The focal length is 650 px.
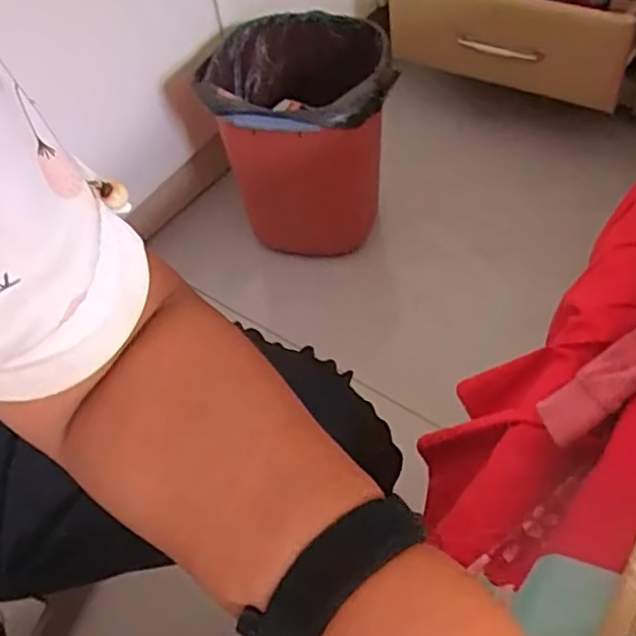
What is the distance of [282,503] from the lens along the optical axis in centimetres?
22.2

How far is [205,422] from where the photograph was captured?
0.244 meters

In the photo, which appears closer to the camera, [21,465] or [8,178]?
[8,178]

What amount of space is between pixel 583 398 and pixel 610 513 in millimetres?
72

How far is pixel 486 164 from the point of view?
1.373 meters

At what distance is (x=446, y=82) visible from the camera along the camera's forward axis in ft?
4.073

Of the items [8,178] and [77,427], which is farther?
[77,427]

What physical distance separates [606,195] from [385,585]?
4.067ft

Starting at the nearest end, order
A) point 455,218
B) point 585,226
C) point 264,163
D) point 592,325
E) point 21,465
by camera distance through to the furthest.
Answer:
1. point 21,465
2. point 592,325
3. point 264,163
4. point 585,226
5. point 455,218

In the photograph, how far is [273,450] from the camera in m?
0.236

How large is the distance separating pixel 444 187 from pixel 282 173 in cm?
72.3

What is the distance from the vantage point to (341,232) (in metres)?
0.935

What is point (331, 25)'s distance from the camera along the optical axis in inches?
36.99

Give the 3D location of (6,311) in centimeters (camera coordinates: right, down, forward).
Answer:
(-10.5, -0.2, 22.1)

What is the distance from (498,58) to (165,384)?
1030 mm

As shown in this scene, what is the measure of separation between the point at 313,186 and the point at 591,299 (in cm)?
45.5

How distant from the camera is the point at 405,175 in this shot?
1539mm

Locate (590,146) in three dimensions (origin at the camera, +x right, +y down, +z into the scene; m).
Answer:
(0.495, -0.312, 1.176)

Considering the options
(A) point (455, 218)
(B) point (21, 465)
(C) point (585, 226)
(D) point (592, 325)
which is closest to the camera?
(B) point (21, 465)

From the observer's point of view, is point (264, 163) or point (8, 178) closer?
point (8, 178)

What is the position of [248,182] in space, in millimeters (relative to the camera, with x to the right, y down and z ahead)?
(-95, -186, 893)

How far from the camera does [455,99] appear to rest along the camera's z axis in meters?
1.271

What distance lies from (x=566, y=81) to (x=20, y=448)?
101.8 centimetres
